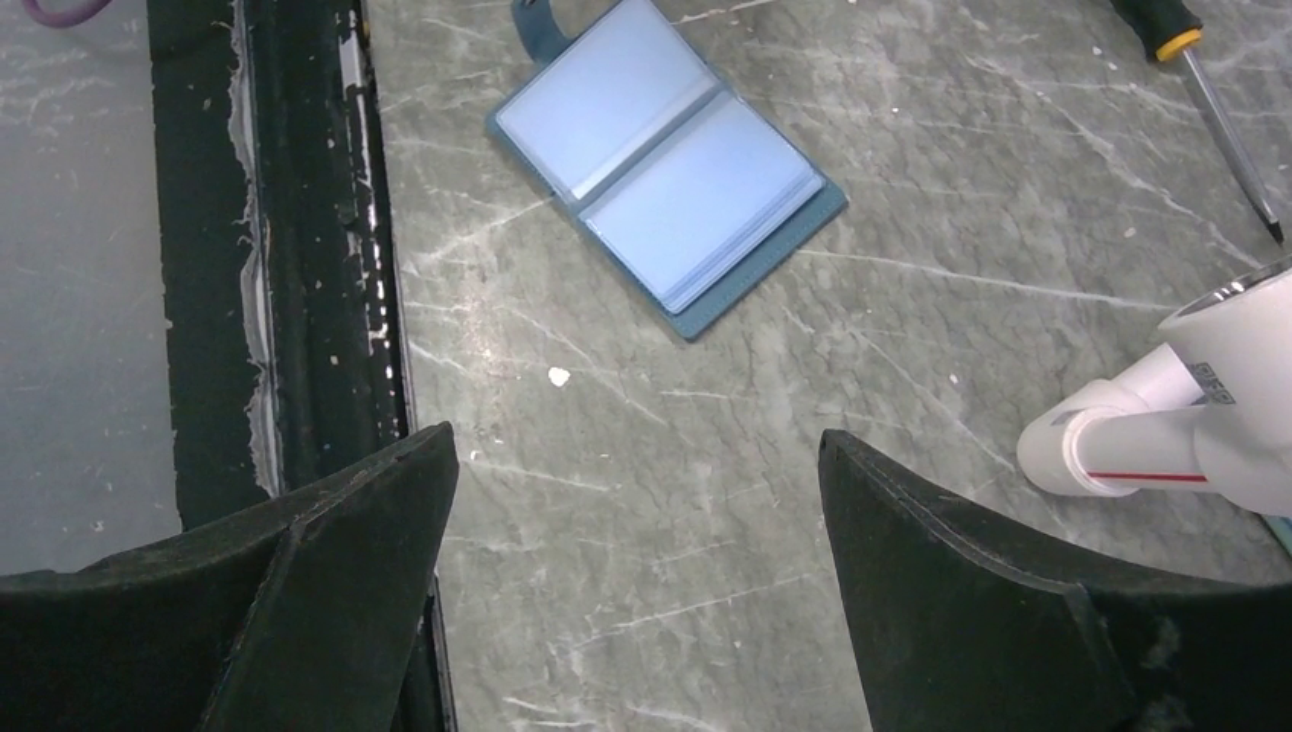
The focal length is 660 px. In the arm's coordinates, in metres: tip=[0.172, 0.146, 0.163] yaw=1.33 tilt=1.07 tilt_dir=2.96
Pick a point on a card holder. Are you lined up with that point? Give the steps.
Card holder: at (680, 182)
Where the gripper would land if lowered straight down: (680, 469)
Gap right in the picture ≈ 0.002 m
Gap up in the picture ≈ 0.134 m
Picture right, in the arm's axes = (cos(yaw), sin(yaw)) = (cos(1.33), sin(1.33)) = (0.238, 0.971)
Picture up, in the arm's axes = (-sin(yaw), cos(yaw)) = (-0.971, 0.238)
Move = gap right × picture right + gap up × picture up = 0.002 × (0.238, 0.971) + 0.134 × (-0.971, 0.238) = (-0.130, 0.034) m
Target = tip + move = (0.172, 0.146) + (-0.130, 0.034) = (0.042, 0.180) m
Distance to move = √((-0.130)² + 0.034²) = 0.134 m
Lined up (within 0.02 m)? 0.134 ≥ 0.02, so no
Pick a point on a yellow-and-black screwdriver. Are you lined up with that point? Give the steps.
Yellow-and-black screwdriver: at (1164, 46)
Where the gripper would land if lowered straight down: (680, 469)
Gap right in the picture ≈ 0.228 m
Gap up in the picture ≈ 0.192 m
Picture right, in the arm's axes = (cos(yaw), sin(yaw)) = (cos(1.33), sin(1.33)) = (0.238, 0.971)
Picture up, in the arm's axes = (-sin(yaw), cos(yaw)) = (-0.971, 0.238)
Move = gap right × picture right + gap up × picture up = 0.228 × (0.238, 0.971) + 0.192 × (-0.971, 0.238) = (-0.132, 0.267) m
Target = tip + move = (0.172, 0.146) + (-0.132, 0.267) = (0.040, 0.413) m
Distance to move = √((-0.132)² + 0.267²) = 0.298 m
Lined up (within 0.02 m)? 0.298 ≥ 0.02, so no
